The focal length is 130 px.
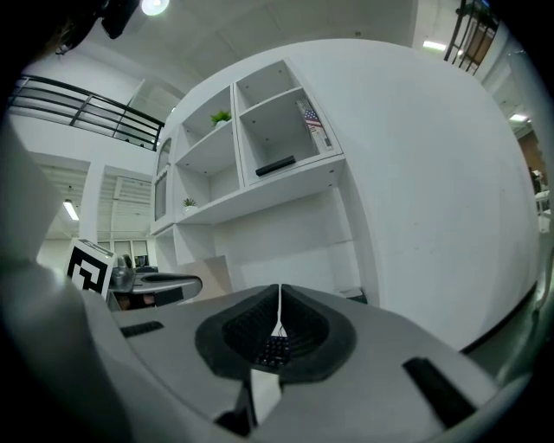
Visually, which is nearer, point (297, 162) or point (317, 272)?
point (297, 162)

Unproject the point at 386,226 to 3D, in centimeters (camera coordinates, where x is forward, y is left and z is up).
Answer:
(24.9, -24.7, -1.3)

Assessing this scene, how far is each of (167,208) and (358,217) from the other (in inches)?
30.84

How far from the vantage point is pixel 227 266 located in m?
0.67

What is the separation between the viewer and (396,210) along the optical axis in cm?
24.8

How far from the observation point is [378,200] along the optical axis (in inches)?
10.16

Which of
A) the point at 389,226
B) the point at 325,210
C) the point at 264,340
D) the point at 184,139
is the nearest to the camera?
the point at 264,340

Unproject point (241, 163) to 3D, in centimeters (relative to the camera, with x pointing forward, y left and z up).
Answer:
(38.9, 11.7, 18.1)

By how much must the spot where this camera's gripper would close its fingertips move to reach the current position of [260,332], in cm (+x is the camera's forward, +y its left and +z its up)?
(-3.0, 0.7, -2.8)

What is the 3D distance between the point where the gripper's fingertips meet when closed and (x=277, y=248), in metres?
0.52

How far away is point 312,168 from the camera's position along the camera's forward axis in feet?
1.03

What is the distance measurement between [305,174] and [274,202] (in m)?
0.24

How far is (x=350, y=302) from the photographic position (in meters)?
0.07

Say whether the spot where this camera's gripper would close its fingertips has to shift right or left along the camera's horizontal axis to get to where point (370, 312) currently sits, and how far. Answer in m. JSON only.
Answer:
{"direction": "right", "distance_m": 0.057}

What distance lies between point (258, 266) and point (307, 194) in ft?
1.44

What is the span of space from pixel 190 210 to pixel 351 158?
63.2 cm

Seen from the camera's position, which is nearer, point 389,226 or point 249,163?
point 389,226

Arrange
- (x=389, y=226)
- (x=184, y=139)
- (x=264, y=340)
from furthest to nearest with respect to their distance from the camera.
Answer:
(x=184, y=139), (x=389, y=226), (x=264, y=340)

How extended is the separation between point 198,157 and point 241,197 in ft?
1.37

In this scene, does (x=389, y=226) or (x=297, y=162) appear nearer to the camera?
(x=389, y=226)

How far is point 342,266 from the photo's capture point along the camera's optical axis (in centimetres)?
51.4

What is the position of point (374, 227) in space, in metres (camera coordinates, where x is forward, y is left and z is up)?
(0.254, -0.214, -0.016)

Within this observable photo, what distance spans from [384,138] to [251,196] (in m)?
0.45

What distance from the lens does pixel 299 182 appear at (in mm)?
390

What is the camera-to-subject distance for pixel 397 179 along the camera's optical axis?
0.832ft

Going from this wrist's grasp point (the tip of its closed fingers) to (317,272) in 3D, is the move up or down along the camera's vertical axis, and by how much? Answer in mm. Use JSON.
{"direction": "down", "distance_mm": 178}

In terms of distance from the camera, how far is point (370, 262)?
0.29 meters
